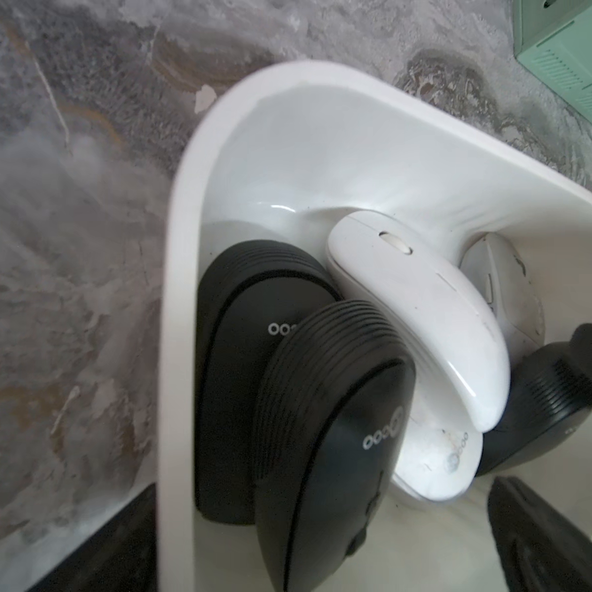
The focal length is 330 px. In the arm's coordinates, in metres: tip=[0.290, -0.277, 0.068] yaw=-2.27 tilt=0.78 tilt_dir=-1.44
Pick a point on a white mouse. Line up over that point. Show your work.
White mouse: pixel (386, 268)
Where the gripper would land: (262, 440)
Error right in the picture: about 0.033 m
Error up in the picture: about 0.066 m
Picture right, in the arm's axes = (cos(yaw), sin(yaw)) = (cos(-2.27), sin(-2.27)) = (-0.644, -0.765)
Picture up, in the arm's axes = (-sin(yaw), cos(yaw)) = (0.765, -0.644)
Move = error right * picture right + error up * picture up = 0.033 * (-0.644, -0.765) + 0.066 * (0.765, -0.644) = (0.029, -0.068) m
Goal = tip + move = (0.290, -0.277) + (0.029, -0.068) = (0.319, -0.345) m
Distance to move = sqrt(0.029^2 + (-0.068)^2) = 0.074 m
Lined up before moving (within 0.02 m)? 0.074 >= 0.02, so no
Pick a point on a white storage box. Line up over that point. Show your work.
White storage box: pixel (314, 144)
Where the gripper would land: (262, 440)
Error right in the picture: about 0.000 m
Error up in the picture: about 0.102 m
Picture right, in the arm's axes = (cos(yaw), sin(yaw)) = (cos(-2.27), sin(-2.27)) = (-0.644, -0.765)
Picture up, in the arm's axes = (-sin(yaw), cos(yaw)) = (0.765, -0.644)
Move = error right * picture right + error up * picture up = 0.000 * (-0.644, -0.765) + 0.102 * (0.765, -0.644) = (0.078, -0.066) m
Goal = tip + move = (0.290, -0.277) + (0.078, -0.066) = (0.368, -0.343) m
Distance to move = sqrt(0.078^2 + (-0.066)^2) = 0.102 m
Lined up before moving (within 0.02 m)? 0.102 >= 0.02, so no
